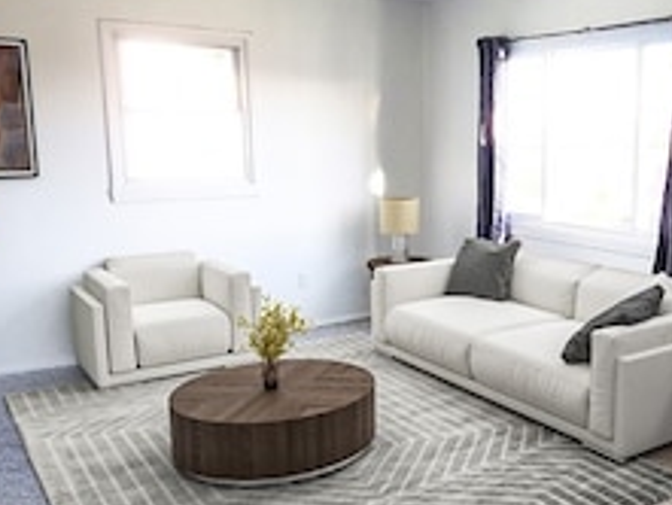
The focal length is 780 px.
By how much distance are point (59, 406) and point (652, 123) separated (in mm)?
3504

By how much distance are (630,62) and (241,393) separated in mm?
2770

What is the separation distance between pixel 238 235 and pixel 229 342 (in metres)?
1.00

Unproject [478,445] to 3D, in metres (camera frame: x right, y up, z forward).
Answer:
(0.67, -0.89, 3.52)

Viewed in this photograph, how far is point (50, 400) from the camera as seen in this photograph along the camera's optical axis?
4621mm

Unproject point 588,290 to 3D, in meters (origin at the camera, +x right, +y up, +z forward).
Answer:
(1.45, -0.22, 4.24)

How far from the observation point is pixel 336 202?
5.97 meters

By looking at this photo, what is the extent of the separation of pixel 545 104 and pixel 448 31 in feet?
4.03

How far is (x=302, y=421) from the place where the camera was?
3253mm

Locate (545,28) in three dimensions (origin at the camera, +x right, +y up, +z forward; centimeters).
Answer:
(135, 143, 480)

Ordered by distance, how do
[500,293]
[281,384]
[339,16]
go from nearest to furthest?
[281,384] → [500,293] → [339,16]

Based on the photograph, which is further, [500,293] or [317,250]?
[317,250]

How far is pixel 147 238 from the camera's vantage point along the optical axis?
17.9 ft

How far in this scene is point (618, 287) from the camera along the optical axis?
4041mm

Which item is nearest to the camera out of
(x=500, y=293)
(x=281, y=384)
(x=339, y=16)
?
(x=281, y=384)

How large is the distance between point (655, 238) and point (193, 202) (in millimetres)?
3036

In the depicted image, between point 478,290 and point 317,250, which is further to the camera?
point 317,250

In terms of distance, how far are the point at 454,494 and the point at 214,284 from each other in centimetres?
254

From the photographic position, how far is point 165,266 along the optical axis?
5343mm

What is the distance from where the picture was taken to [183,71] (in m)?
5.46

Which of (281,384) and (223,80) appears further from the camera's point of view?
(223,80)

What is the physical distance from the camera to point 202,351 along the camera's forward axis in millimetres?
4920

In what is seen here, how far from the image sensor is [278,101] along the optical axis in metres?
5.67
